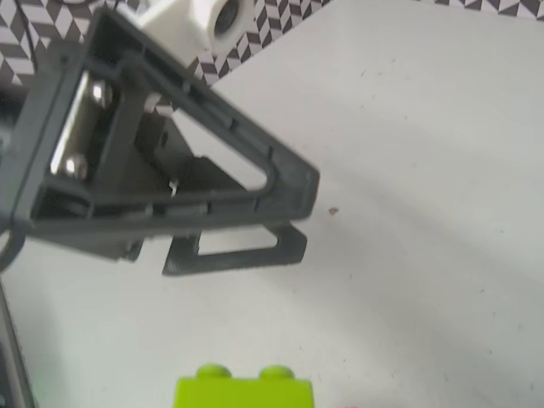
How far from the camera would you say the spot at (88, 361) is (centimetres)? ~33.0 cm
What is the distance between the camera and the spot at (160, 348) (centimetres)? ~32.8 cm
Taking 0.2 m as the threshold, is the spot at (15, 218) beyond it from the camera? No
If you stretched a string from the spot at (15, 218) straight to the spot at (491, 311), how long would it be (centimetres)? ~31.8 cm
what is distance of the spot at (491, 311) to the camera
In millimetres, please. ~310 mm
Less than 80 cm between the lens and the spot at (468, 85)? Yes
